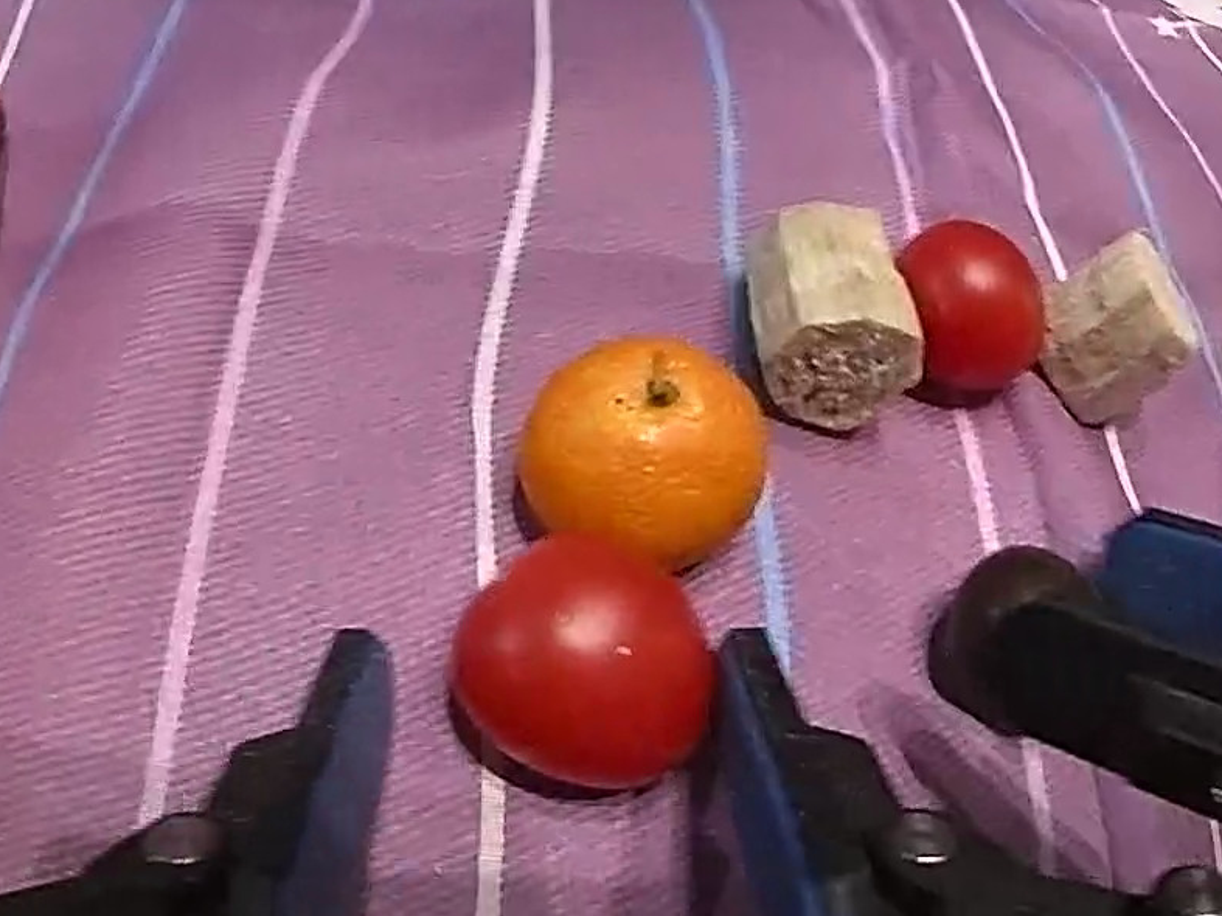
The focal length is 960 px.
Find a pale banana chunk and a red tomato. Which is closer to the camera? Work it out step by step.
Pale banana chunk: pixel (828, 298), depth: about 14.9 cm
Red tomato: pixel (576, 655), depth: about 10.8 cm
Comparison: 10.8 < 14.9
Closer to the camera: red tomato
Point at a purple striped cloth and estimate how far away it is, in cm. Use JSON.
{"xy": [421, 25], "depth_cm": 21.3}
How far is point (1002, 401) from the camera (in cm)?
17.2
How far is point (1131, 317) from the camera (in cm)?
15.7
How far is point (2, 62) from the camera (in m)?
0.19
